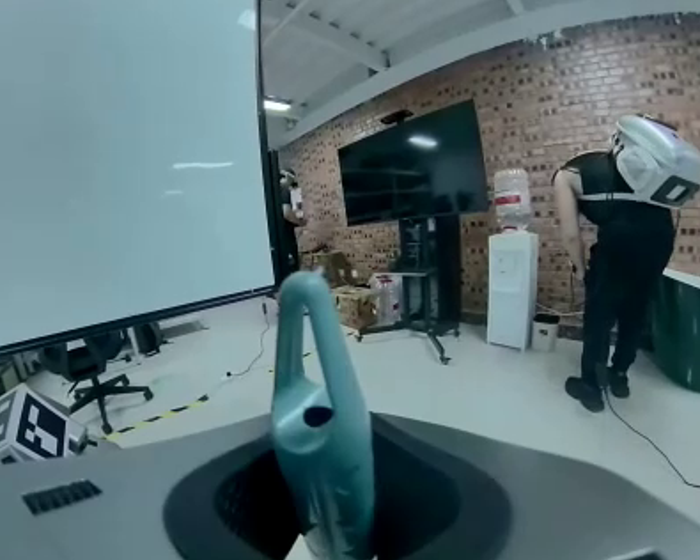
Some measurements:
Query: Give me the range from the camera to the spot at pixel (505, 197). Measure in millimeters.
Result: Around 1629 mm.
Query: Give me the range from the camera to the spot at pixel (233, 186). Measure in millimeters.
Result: Around 511 mm.
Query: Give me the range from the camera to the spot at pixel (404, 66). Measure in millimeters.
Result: Around 2183 mm.
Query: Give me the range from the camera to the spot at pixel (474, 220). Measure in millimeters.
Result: Around 2141 mm.
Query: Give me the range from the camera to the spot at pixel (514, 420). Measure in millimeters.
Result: Around 1067 mm.
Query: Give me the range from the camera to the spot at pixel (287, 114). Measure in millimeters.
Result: Around 3394 mm.
